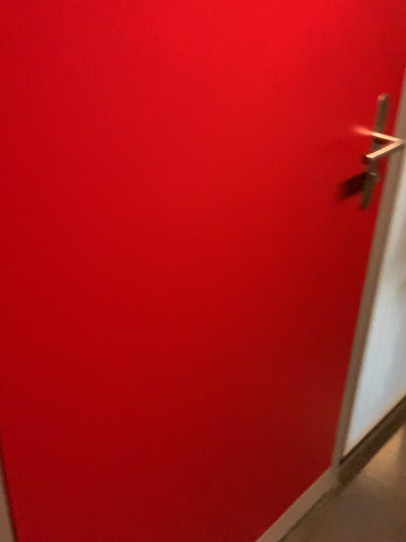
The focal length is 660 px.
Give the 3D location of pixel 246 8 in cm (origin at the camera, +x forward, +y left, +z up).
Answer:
(87, -6, 34)

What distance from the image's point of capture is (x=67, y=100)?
2.33 feet

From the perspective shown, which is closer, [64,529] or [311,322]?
[64,529]

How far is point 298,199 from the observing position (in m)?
1.16

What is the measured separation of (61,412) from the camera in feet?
2.92

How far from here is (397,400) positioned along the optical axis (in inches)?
85.1

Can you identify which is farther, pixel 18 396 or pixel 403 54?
pixel 403 54

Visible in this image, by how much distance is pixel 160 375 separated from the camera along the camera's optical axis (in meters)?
1.03

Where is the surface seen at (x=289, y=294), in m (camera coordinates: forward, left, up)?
(1.27, -0.17, -0.05)

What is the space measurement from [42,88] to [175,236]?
31cm

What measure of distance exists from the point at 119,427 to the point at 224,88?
52 cm

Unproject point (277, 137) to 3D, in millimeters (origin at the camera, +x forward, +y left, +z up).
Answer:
(1034, -116, 207)

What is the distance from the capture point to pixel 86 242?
806 millimetres

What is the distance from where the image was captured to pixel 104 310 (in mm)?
879

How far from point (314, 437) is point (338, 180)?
720 millimetres

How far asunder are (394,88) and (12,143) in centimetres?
83

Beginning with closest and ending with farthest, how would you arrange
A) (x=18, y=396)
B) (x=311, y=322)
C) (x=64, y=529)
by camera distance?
1. (x=18, y=396)
2. (x=64, y=529)
3. (x=311, y=322)

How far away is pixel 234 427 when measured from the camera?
1299 mm

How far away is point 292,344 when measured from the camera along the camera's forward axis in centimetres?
136

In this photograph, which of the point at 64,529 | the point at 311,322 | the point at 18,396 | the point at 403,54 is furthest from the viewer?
the point at 311,322

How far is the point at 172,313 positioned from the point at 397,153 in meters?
0.69

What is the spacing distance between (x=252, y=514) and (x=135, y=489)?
537 millimetres
